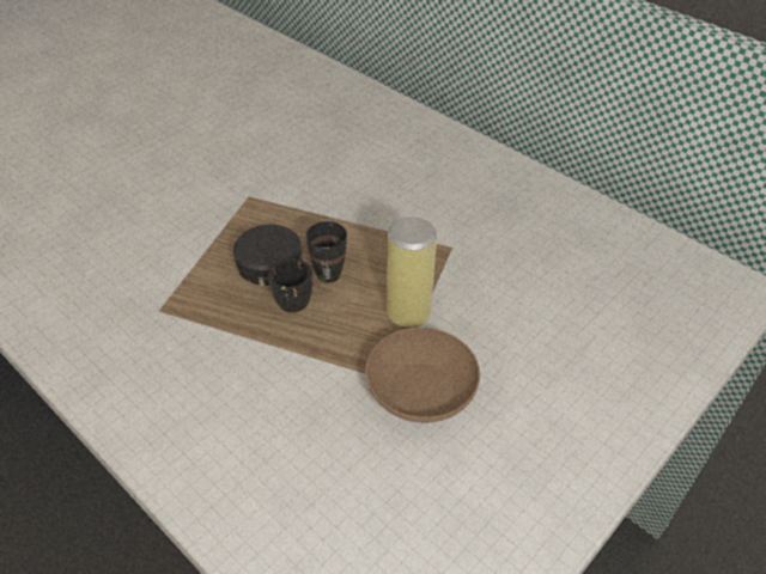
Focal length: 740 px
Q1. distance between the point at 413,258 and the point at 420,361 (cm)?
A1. around 12.2 centimetres

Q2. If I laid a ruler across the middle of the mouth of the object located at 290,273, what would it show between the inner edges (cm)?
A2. around 4.4 centimetres

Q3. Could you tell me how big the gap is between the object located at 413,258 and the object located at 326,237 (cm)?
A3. around 6.8 centimetres

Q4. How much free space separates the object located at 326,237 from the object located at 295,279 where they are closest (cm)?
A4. around 1.3 centimetres

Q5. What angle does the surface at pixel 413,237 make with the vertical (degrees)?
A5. around 90°

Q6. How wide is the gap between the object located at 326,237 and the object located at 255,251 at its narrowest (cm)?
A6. around 1.5 centimetres

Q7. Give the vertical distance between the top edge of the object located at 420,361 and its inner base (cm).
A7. around 3.1 centimetres

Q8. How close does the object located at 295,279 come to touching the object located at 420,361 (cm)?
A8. around 11.6 centimetres

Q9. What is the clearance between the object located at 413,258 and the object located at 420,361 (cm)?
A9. around 2.9 centimetres

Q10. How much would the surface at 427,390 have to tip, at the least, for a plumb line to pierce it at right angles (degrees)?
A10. around 0°

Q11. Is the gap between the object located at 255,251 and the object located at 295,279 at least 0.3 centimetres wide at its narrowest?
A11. yes

